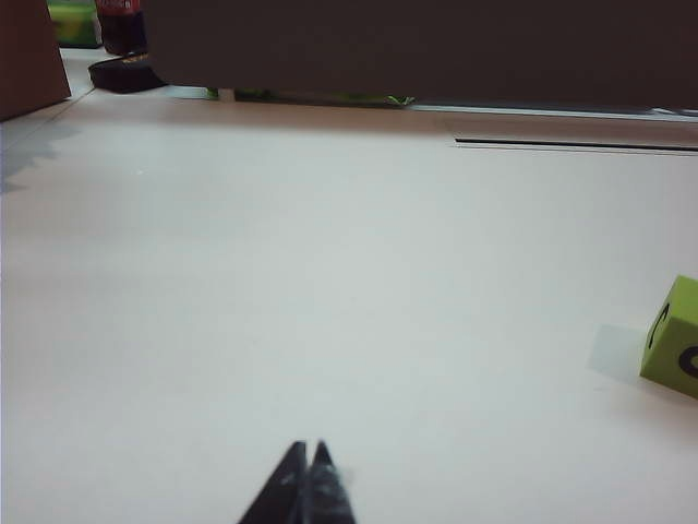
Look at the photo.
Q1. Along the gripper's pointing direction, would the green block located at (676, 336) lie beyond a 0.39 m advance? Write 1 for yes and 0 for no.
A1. 0

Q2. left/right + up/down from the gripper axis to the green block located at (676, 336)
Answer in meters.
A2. Right 0.192 m and down 0.097 m

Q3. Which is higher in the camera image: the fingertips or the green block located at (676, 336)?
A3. The green block located at (676, 336)

